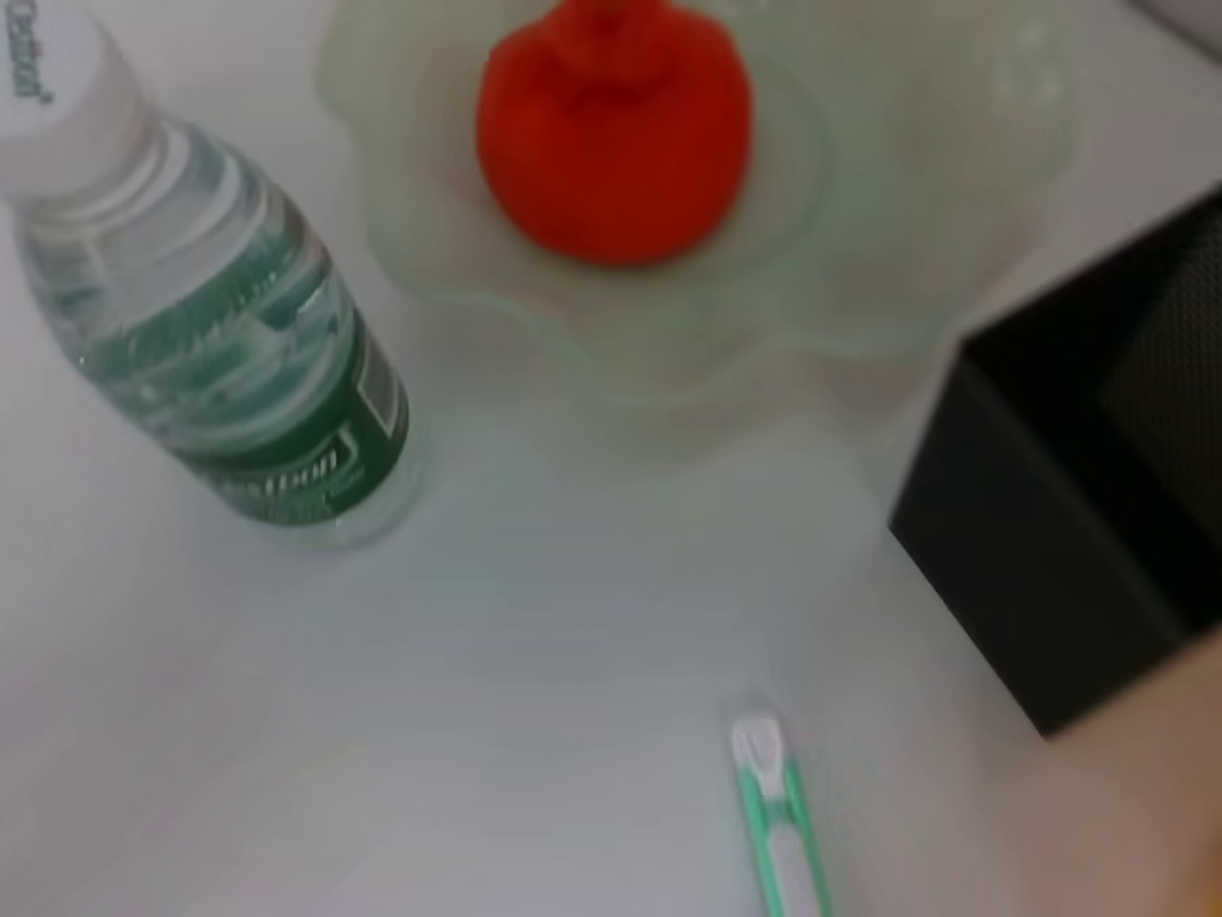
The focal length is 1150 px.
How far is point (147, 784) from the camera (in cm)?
31.8
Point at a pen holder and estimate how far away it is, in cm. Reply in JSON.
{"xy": [1091, 514], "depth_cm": 21.7}
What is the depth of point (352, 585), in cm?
33.6
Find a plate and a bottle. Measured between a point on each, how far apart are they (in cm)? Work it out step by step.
Plate: pixel (919, 209), depth ≈ 36.7 cm
Bottle: pixel (209, 381), depth ≈ 24.7 cm
Gap across the image ≈ 19.2 cm
Depth gap = 36.7 − 24.7 = 12.0 cm
Straight-line distance = √(gap across the image² + depth gap²) = √(19.2² + 12.0²) = 22.6 cm
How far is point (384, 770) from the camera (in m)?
0.315
